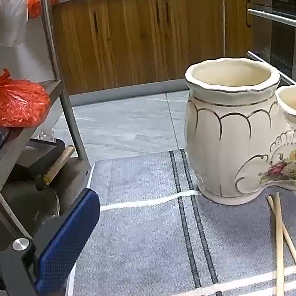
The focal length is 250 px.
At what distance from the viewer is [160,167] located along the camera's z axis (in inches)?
12.39

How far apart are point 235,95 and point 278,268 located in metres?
0.15

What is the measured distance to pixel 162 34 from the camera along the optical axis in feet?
4.86

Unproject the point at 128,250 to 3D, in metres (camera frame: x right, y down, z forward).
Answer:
(-0.022, 0.097, 0.224)

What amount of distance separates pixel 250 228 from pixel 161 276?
9.6 cm

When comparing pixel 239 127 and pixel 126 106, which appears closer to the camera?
pixel 239 127

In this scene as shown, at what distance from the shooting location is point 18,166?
792mm

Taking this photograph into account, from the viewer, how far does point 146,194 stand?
0.28 meters

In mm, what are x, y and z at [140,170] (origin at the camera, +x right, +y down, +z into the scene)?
(-10, 28, 316)

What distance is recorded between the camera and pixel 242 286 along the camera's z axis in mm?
173

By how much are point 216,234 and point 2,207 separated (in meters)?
0.42

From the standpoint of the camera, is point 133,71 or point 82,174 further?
point 133,71

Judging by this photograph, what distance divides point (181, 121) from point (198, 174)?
1.17 meters

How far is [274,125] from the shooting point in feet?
0.63

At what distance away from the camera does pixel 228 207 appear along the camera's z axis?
0.25 meters

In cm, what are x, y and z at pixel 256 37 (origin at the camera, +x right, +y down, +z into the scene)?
(49.3, -51.6, 100.5)

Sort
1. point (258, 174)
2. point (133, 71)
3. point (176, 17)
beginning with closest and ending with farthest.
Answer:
point (258, 174), point (176, 17), point (133, 71)

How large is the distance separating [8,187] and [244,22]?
1.30 m

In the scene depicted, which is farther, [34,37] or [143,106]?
[143,106]

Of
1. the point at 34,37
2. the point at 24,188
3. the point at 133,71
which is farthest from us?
the point at 133,71

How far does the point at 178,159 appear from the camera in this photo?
0.32 m

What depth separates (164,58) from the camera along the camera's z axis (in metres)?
1.58

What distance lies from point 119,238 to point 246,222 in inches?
4.93
